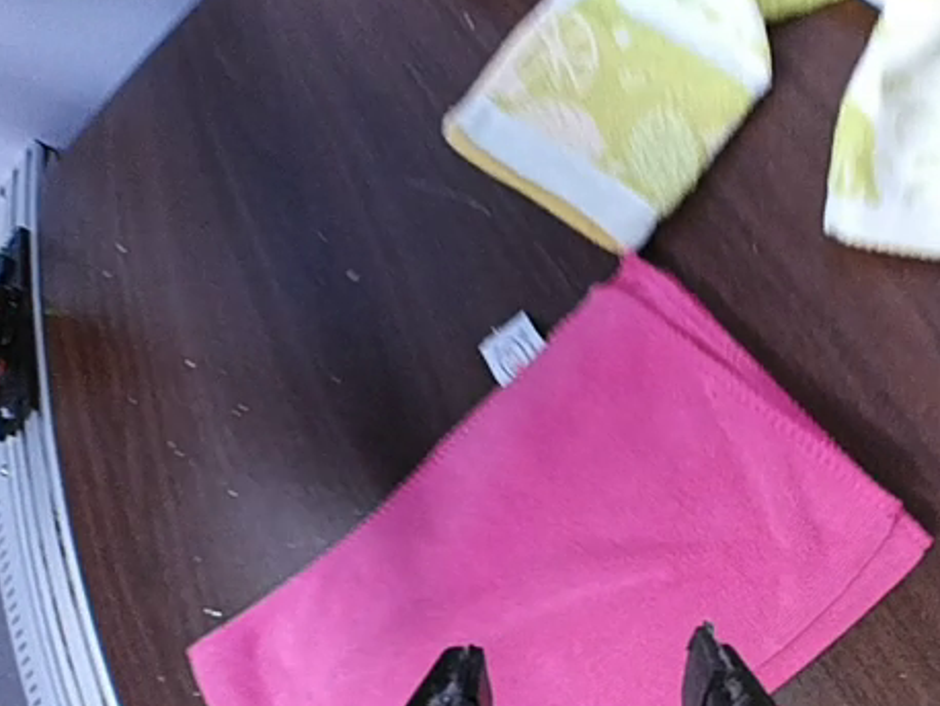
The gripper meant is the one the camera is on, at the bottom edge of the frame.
- Horizontal alignment with the pink towel located at [641, 493] requires moving which way, left or right?
= right
- So how far away from us is the care label located at [514, 345] in this picture? Report lengths in cm.
= 28.6
- lateral delta fingertips to the care label located at [514, 345]
Report lengths in cm. Positive means left.
= 2.8
